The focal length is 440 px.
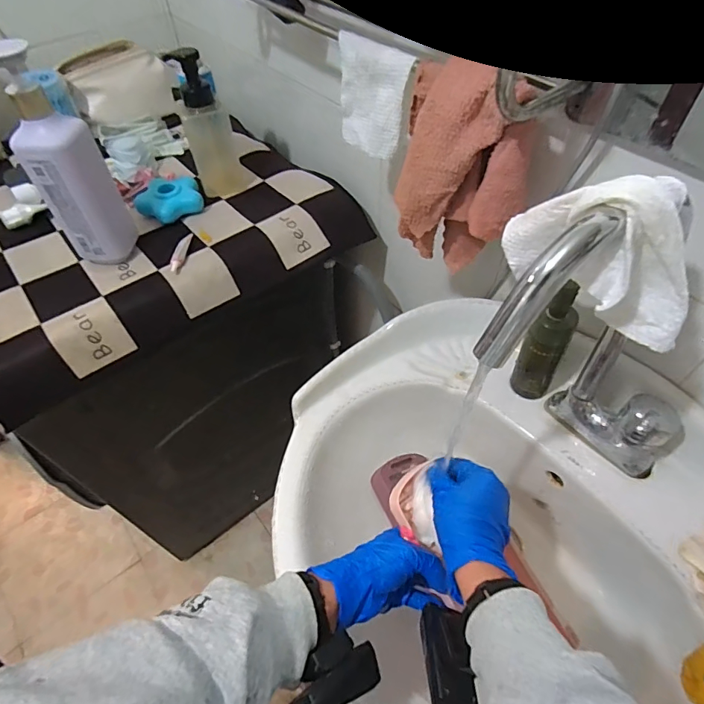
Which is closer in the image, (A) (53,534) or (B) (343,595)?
(B) (343,595)

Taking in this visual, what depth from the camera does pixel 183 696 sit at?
0.253 meters

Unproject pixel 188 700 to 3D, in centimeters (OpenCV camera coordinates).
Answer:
(-9.3, 19.9, 25.3)

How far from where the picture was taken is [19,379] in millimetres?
548

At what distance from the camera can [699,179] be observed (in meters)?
0.367

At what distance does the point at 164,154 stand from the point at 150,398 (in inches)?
17.59

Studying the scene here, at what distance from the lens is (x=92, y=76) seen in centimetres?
80.9

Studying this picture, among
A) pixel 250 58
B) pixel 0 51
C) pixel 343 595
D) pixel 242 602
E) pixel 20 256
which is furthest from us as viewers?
pixel 250 58

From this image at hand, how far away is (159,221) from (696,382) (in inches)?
29.09

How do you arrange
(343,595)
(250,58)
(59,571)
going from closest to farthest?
(343,595)
(250,58)
(59,571)

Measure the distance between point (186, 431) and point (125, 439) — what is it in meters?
0.112

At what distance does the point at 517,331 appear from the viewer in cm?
29.7

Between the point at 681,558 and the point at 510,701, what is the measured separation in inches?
11.50

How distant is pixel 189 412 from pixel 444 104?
0.651m

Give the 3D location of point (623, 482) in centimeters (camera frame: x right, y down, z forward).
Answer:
(30.8, 14.8, 50.5)

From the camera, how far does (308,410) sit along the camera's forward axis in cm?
58.0

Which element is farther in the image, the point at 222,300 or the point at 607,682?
the point at 222,300

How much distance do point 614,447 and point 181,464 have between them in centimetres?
75.7

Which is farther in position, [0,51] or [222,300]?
[222,300]

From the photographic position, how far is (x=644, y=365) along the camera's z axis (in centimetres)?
49.3

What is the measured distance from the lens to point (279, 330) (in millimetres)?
837

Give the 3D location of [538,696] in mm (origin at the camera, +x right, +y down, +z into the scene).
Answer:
(107, 197, 253)

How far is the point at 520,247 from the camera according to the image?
0.325m
